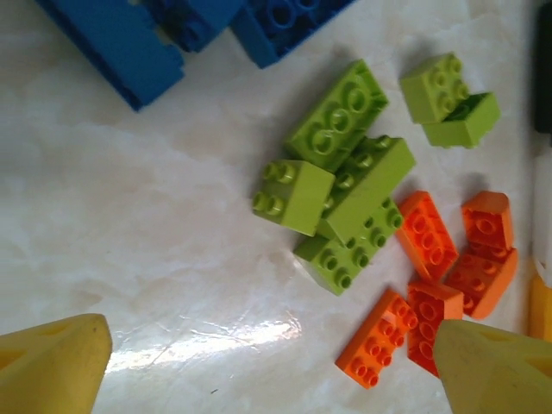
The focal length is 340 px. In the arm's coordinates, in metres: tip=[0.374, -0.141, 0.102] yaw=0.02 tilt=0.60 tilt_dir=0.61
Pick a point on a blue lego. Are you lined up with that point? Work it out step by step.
Blue lego: pixel (112, 30)
Going straight down, the gripper lands at: (187, 257)
Gap right in the picture ≈ -0.032 m
Gap up in the picture ≈ 0.091 m
Picture right, in the arm's axes = (cos(yaw), sin(yaw)) = (cos(0.02), sin(0.02)) = (1.000, 0.020)
Picture up, in the arm's axes = (-sin(yaw), cos(yaw)) = (-0.020, 1.000)
Move = gap right × picture right + gap up × picture up = -0.032 × (1.000, 0.020) + 0.091 × (-0.020, 1.000) = (-0.034, 0.090) m
New position = tip + move = (0.374, -0.141) + (-0.034, 0.090) = (0.340, -0.051) m
Distance to move = √((-0.034)² + 0.090²) = 0.096 m
Lined up (within 0.02 m)? 0.096 ≥ 0.02, so no
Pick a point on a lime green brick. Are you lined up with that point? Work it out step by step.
Lime green brick: pixel (290, 200)
Going straight down, the gripper lands at: (187, 257)
Gap right in the picture ≈ 0.039 m
Gap up in the picture ≈ 0.030 m
Picture right, in the arm's axes = (cos(yaw), sin(yaw)) = (cos(0.02), sin(0.02)) = (1.000, 0.020)
Picture up, in the arm's axes = (-sin(yaw), cos(yaw)) = (-0.020, 1.000)
Move = gap right × picture right + gap up × picture up = 0.039 × (1.000, 0.020) + 0.030 × (-0.020, 1.000) = (0.038, 0.031) m
New position = tip + move = (0.374, -0.141) + (0.038, 0.031) = (0.412, -0.110) m
Distance to move = √(0.038² + 0.031²) = 0.049 m
Lined up (within 0.02 m)? 0.049 ≥ 0.02, so no
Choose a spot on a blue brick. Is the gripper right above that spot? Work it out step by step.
Blue brick: pixel (192, 21)
Going straight down, the gripper lands at: (187, 257)
Gap right in the picture ≈ -0.004 m
Gap up in the picture ≈ 0.100 m
Picture right, in the arm's axes = (cos(yaw), sin(yaw)) = (cos(0.02), sin(0.02)) = (1.000, 0.020)
Picture up, in the arm's axes = (-sin(yaw), cos(yaw)) = (-0.020, 1.000)
Move = gap right × picture right + gap up × picture up = -0.004 × (1.000, 0.020) + 0.100 × (-0.020, 1.000) = (-0.006, 0.100) m
New position = tip + move = (0.374, -0.141) + (-0.006, 0.100) = (0.368, -0.041) m
Distance to move = √((-0.006)² + 0.100²) = 0.100 m
Lined up (within 0.02 m)? 0.100 ≥ 0.02, so no
